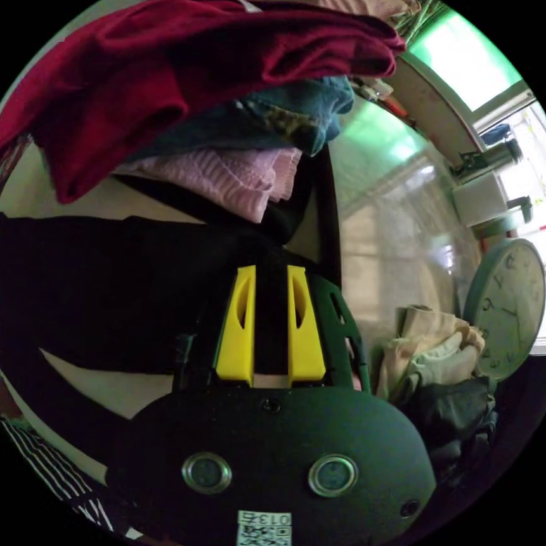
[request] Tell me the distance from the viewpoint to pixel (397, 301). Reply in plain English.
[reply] Depth: 0.280 m.
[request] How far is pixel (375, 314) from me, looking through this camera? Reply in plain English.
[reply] That's 0.257 m.
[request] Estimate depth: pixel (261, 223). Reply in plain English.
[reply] I'd estimate 0.267 m.
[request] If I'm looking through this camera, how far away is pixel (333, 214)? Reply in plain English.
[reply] Looks like 0.279 m.
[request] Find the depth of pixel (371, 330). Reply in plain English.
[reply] Pixel (371, 330) sits about 0.242 m away.
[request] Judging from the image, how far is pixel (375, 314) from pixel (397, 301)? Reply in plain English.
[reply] 0.068 m
